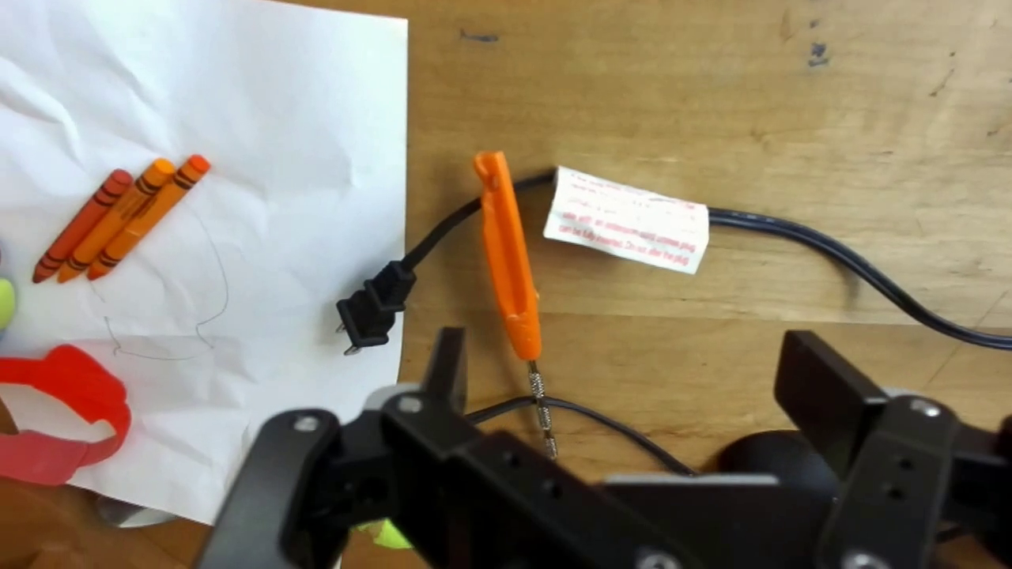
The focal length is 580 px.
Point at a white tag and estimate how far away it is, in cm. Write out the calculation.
Pixel: (644, 226)
Edge pixels: (553, 201), (706, 242)
Apparent span = √((706 - 553)² + (242 - 201)²) = 158 px
True span ≈ 6.5 cm
Distance = focal length × true span / apparent span = 580 × 6.5 / 158 = 23.9 cm
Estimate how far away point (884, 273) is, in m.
0.28
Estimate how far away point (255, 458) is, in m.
0.10
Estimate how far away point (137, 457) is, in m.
0.33
